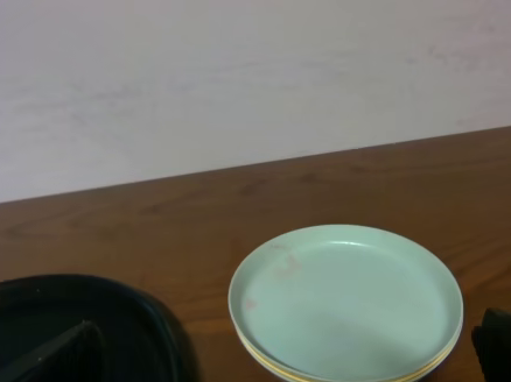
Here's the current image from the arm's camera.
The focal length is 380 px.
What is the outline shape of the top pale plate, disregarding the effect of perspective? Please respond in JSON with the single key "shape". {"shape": "round"}
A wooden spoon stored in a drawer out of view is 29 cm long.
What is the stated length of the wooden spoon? 29 cm
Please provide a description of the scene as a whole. A brown surface with visible wood grain stands before a plain, whitish wall. Pale plates with a yellowish edge showing beneath rest on it, and a dark object with a curved rim is partly visible at the left. Black parts, apparently belonging to the gripper, appear at the lower left and right edges of the view.
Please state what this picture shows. The picture shows pale plates stacked on a brown wooden surface, with a black dish-like object to the left and a whitish wall behind.
Is the plates at pixel (344, 305) less than 42cm away from the gripper tips or not? yes
